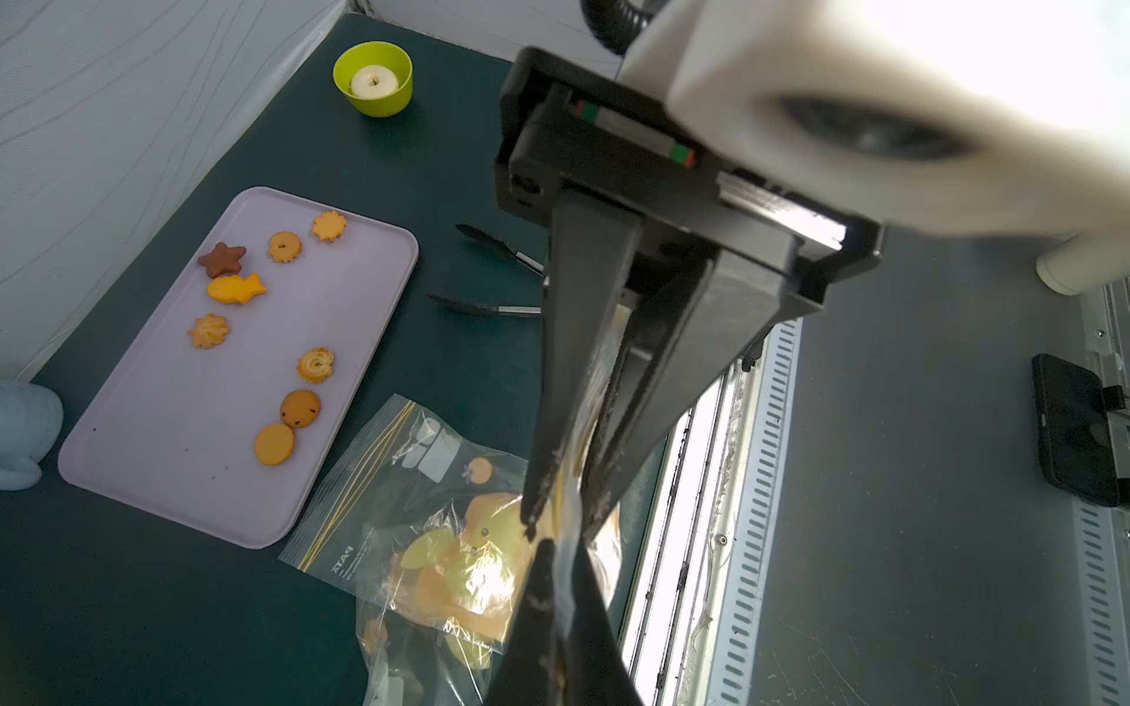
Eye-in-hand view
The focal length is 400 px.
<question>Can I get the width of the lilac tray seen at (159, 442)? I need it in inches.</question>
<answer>I'd put it at 10.7 in.</answer>
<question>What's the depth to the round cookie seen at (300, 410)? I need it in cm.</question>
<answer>Its depth is about 45.4 cm.</answer>
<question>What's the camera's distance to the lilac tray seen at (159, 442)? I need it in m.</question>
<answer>Maybe 0.440 m.</answer>
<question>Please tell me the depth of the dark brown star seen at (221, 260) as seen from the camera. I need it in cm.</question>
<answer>50.1 cm, roughly.</answer>
